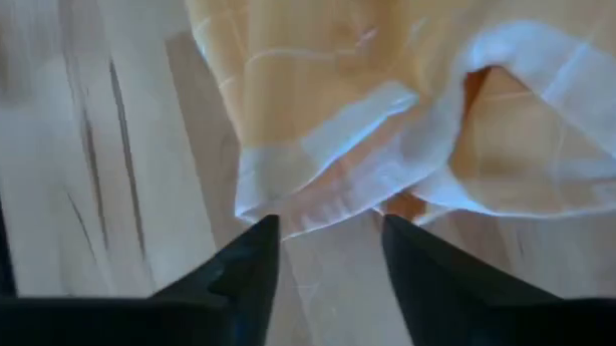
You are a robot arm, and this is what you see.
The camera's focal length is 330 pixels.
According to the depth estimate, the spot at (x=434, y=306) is 0.08 m from the camera.
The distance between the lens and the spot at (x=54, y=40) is 0.24 m.
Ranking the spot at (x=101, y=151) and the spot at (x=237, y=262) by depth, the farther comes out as the spot at (x=101, y=151).
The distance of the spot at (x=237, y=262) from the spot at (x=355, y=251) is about 0.11 m.
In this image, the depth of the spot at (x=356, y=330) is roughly 0.17 m.
